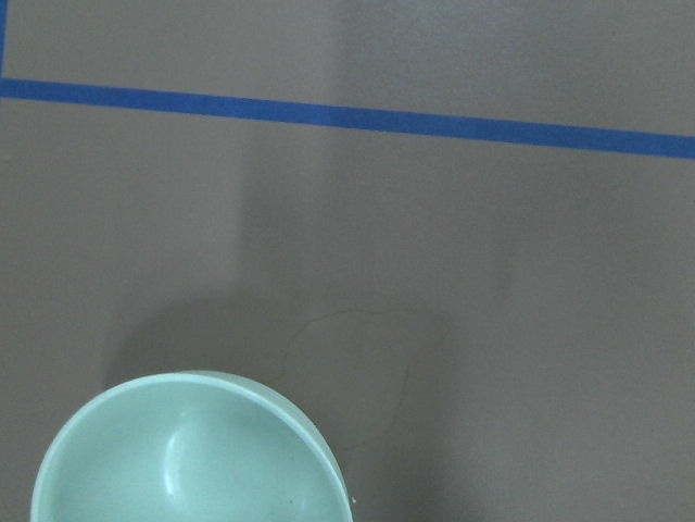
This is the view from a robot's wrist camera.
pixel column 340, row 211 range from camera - 24.5cm
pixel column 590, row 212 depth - 23.3cm
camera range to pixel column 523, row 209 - 23.6cm
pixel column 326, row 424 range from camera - 25.0cm
